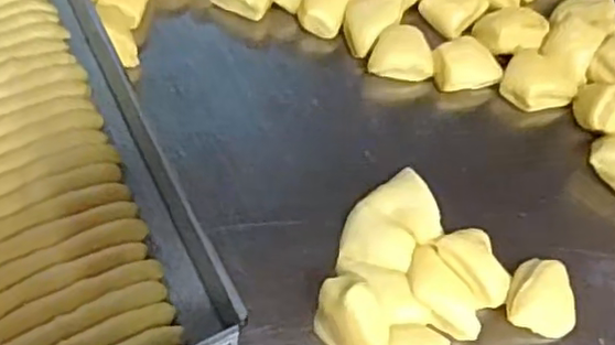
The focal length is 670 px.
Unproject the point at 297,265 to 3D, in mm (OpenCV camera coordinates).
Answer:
(-7, 59, 430)

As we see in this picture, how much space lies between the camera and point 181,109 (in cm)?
47.4

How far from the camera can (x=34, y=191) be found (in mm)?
412

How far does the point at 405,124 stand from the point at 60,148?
0.793ft

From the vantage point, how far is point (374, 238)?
41.7 cm

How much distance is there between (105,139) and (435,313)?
9.44 inches

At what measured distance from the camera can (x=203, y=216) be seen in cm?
43.0

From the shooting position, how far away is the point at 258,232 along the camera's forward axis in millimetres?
438

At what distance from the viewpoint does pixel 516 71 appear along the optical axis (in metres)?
0.494

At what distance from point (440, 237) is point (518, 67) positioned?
0.153m

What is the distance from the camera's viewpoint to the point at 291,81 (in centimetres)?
50.3

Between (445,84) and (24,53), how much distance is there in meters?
0.300

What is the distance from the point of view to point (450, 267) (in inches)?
16.12

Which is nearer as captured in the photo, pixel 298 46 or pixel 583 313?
pixel 583 313

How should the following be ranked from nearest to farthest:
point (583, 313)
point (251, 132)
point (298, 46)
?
point (583, 313), point (251, 132), point (298, 46)

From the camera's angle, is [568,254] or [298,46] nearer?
[568,254]

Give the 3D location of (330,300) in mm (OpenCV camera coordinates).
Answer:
(12, 72, 379)

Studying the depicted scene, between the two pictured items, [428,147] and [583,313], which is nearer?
[583,313]

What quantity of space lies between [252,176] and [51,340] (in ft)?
0.553

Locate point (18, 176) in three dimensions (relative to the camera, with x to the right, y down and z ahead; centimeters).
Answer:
(-18.5, 0.3, 41.5)

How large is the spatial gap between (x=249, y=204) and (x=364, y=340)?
0.411ft

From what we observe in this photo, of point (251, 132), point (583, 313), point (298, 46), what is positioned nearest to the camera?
point (583, 313)

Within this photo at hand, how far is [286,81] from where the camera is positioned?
0.502 m
